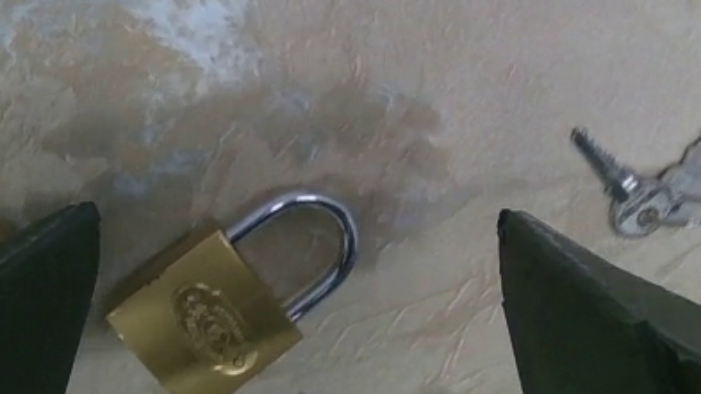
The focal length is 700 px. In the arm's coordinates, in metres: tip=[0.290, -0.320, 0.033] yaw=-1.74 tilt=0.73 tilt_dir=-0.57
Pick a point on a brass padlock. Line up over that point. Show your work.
Brass padlock: at (202, 318)
Where the gripper would land: (270, 198)
Error right in the image ≈ -0.018 m
Error up in the image ≈ -0.023 m
Image right, in the arm's axes = (cos(yaw), sin(yaw)) = (cos(-1.74), sin(-1.74)) = (-0.168, -0.986)
Image up, in the arm's axes = (-sin(yaw), cos(yaw)) = (0.986, -0.168)
Move = error right × image right + error up × image up = -0.018 × (-0.168, -0.986) + (-0.023) × (0.986, -0.168) = (-0.020, 0.022) m
New position = tip + move = (0.290, -0.320) + (-0.020, 0.022) = (0.270, -0.298) m
Length of the move = √((-0.020)² + 0.022²) = 0.030 m
Lined up to begin with (within 0.02 m)? 0.030 ≥ 0.02, so no
